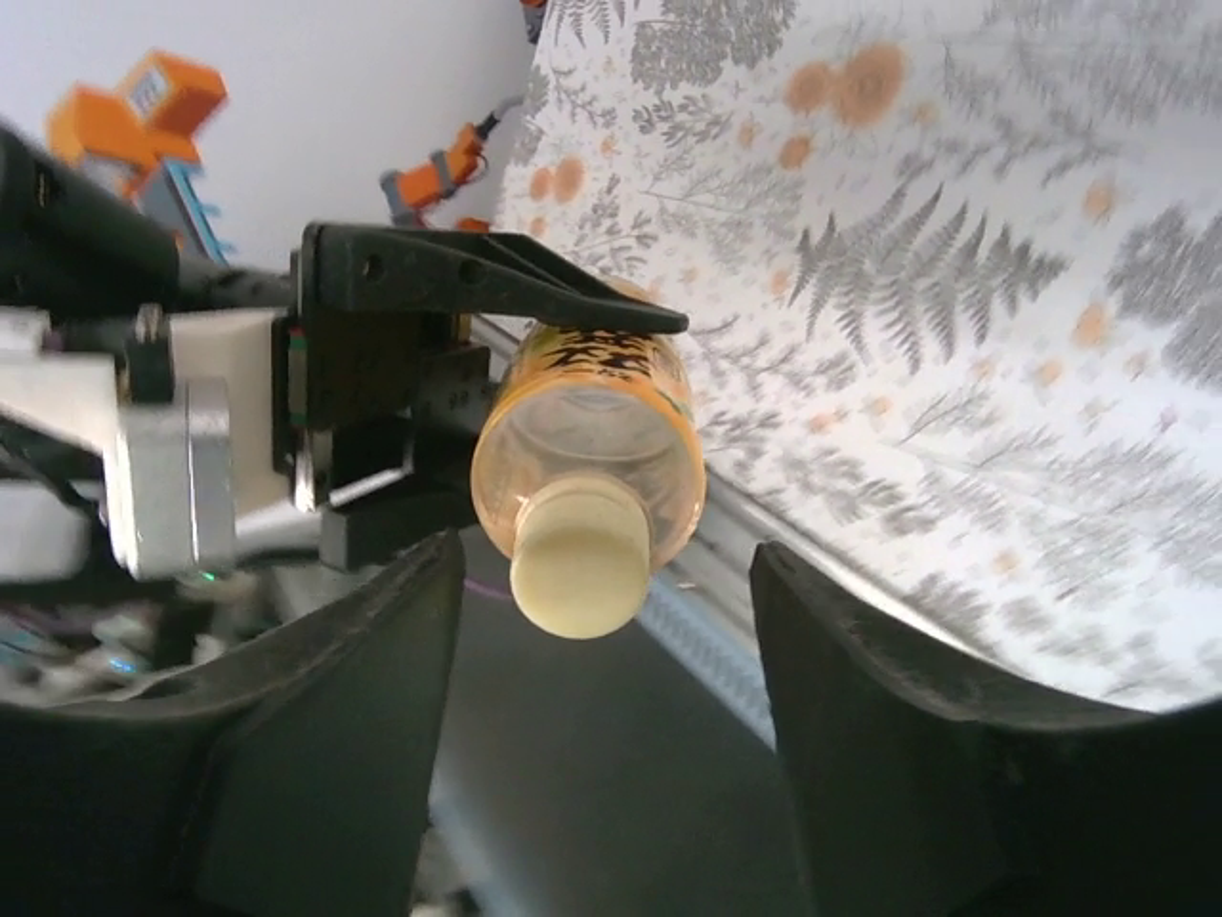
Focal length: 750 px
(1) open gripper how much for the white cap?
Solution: Approx. 3cm
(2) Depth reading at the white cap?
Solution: Approx. 16cm
